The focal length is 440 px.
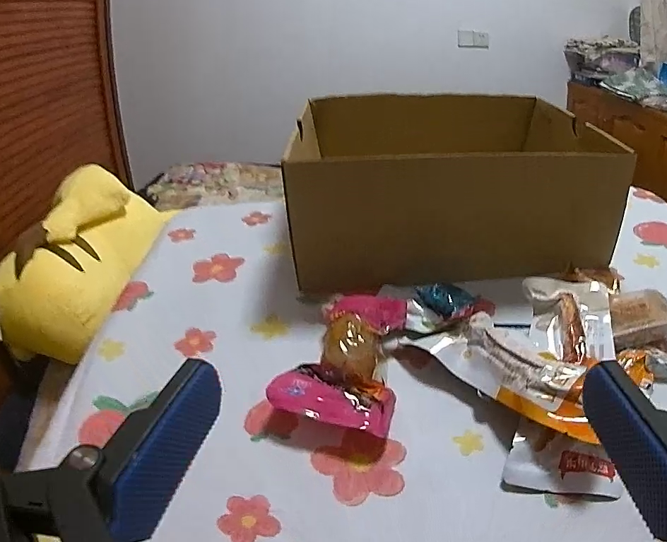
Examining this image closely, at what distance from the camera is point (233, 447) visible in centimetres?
25.3

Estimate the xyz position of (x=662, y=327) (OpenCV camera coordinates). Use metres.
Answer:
(0.238, 0.047, 0.251)

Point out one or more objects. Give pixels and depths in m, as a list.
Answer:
- flower-print bed (443, 531): 0.194 m
- pink packet (333, 396): 0.254 m
- open cardboard box (457, 207): 0.342 m

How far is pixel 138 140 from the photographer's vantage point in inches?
85.39

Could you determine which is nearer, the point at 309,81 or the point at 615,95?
the point at 615,95

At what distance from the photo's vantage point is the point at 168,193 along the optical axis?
1274 millimetres

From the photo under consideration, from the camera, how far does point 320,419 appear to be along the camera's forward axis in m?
0.243

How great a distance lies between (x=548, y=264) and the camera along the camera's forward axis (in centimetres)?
37.6

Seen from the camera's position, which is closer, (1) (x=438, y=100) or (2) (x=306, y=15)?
(1) (x=438, y=100)

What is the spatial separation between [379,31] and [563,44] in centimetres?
101.3

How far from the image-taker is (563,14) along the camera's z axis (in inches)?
69.93

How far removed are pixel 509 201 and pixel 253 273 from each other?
0.812 ft

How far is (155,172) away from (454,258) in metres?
2.267

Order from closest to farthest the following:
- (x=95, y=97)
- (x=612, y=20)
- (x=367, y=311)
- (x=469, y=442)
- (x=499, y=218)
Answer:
(x=469, y=442), (x=367, y=311), (x=499, y=218), (x=95, y=97), (x=612, y=20)

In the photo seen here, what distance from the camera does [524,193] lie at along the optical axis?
0.331 meters

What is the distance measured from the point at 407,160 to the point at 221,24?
2.010 meters

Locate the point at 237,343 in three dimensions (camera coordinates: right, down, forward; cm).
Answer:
(-7.7, 5.7, 33.8)

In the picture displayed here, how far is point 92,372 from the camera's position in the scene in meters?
0.312
